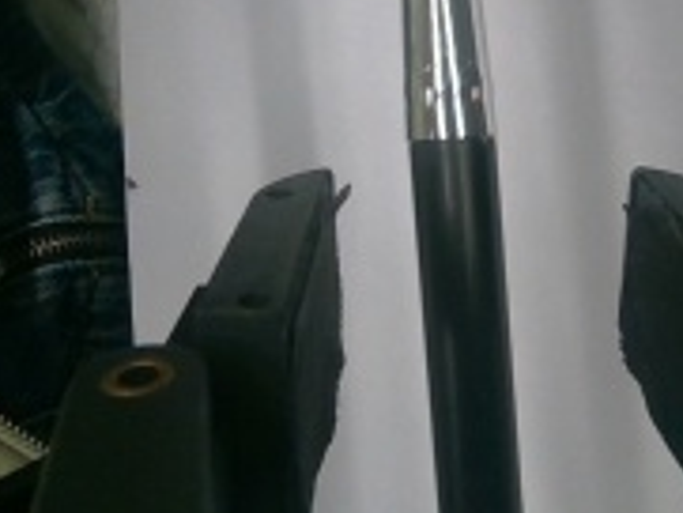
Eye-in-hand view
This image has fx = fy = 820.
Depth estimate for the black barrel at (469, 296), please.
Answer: 0.084 m or so.
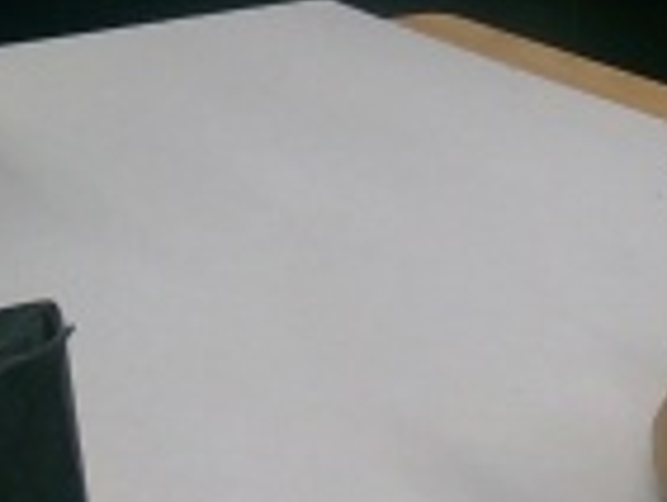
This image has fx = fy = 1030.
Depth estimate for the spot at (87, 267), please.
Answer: 0.377 m or so.
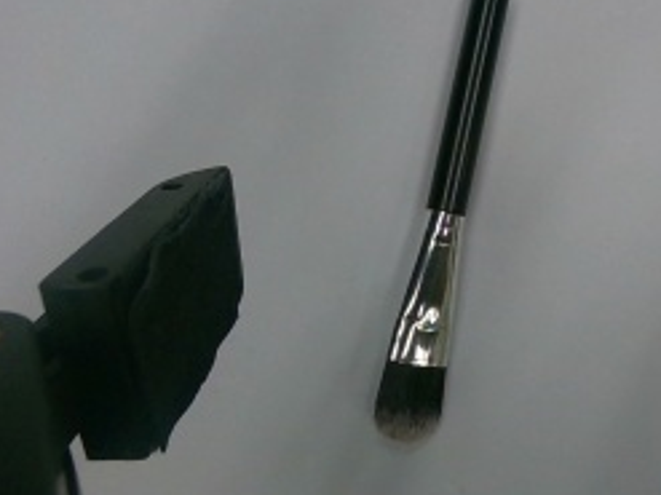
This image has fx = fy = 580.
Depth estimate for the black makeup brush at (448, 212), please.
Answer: 0.170 m or so.
